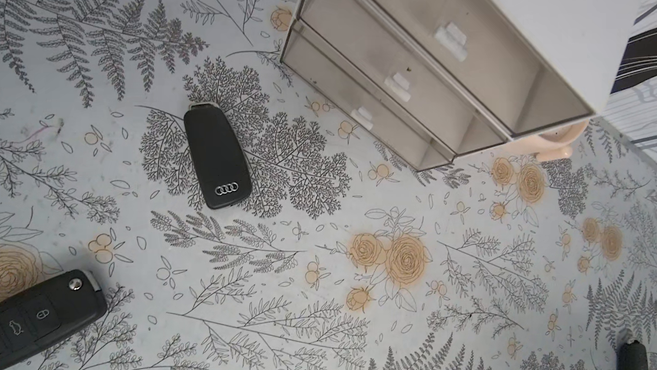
I need the width of the Audi fob.
=> 3.4 cm
The flip key — depth?
=> 17.7 cm
